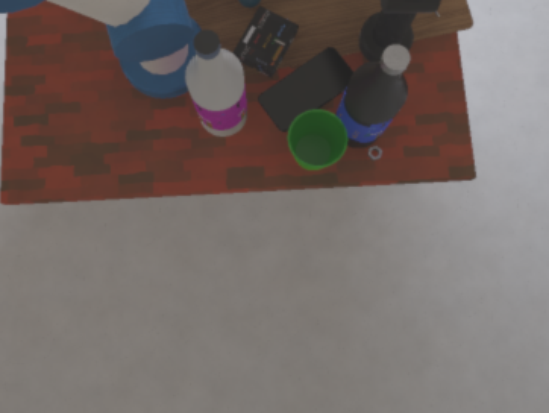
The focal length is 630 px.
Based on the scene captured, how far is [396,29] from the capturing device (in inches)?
35.47

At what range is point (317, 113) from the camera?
0.911 m

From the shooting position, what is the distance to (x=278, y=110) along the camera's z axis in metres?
0.989

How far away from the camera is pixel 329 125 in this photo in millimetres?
936

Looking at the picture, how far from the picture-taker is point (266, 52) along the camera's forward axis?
97.9 centimetres
